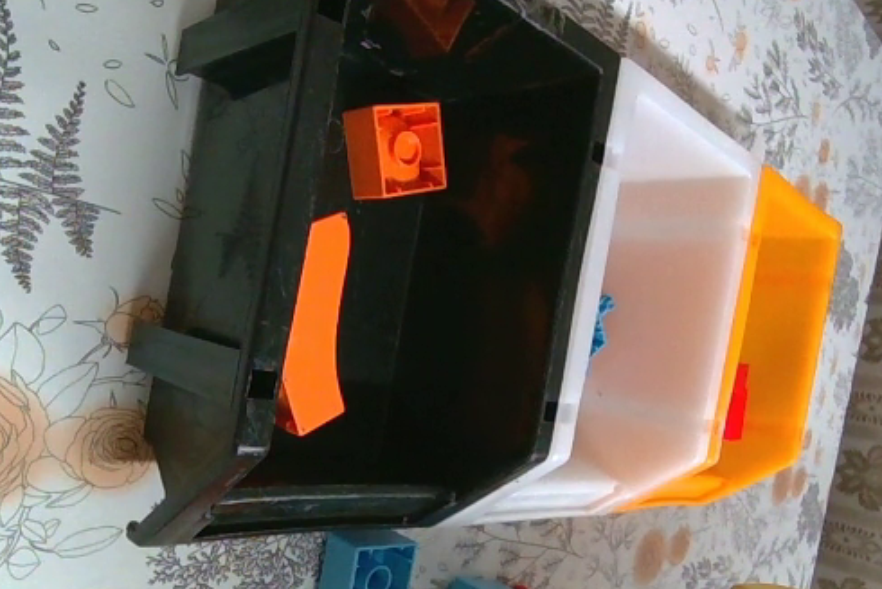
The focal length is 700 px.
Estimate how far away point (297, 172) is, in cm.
16.2
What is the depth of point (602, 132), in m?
0.236
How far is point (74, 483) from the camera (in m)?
0.215
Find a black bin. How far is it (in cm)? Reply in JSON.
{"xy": [216, 290], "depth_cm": 19.1}
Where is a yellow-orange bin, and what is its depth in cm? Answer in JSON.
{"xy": [783, 308], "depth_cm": 40.8}
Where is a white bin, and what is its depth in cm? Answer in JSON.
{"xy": [675, 236], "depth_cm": 33.4}
